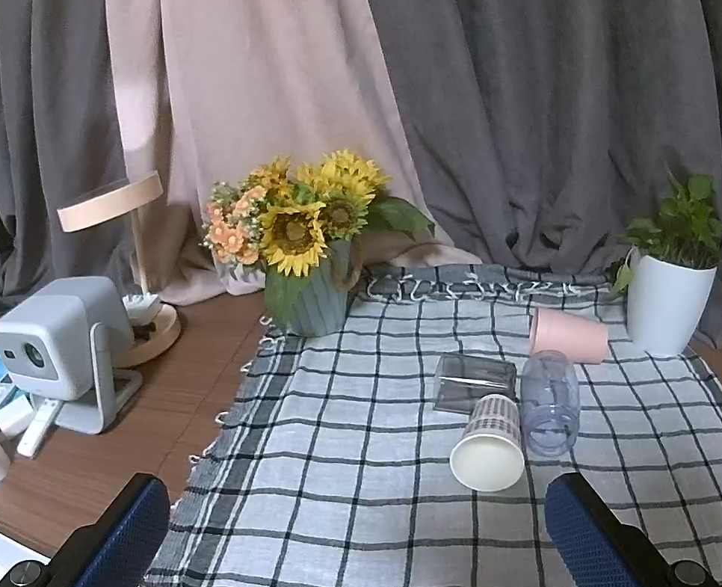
Measured from the camera, the spot at <228, 54> is 62.0 cm away.
Measured from the camera, the spot at <513, 108> is 63.6 cm away.
Between the spot at <498, 97> and the spot at <3, 337>, the object deeper in the scene is the spot at <498, 97>.
Of the spot at <31, 214> and the spot at <72, 6>, the more remote from the camera is the spot at <31, 214>.
The spot at <352, 404> appears at a camera distance of 57.7 cm.
